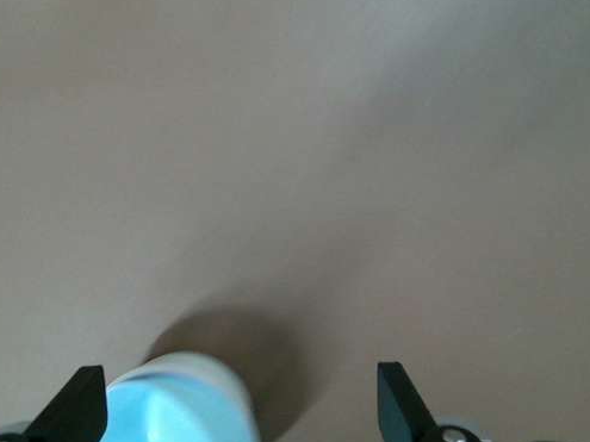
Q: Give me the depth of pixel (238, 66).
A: 0.313 metres
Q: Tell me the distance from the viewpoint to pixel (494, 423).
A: 0.340 metres
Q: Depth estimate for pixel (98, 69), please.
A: 0.320 metres
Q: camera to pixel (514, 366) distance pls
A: 0.334 metres
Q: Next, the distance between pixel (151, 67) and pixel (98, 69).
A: 0.040 metres
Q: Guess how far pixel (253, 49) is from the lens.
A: 0.311 metres
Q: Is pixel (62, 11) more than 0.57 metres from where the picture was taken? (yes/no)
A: no
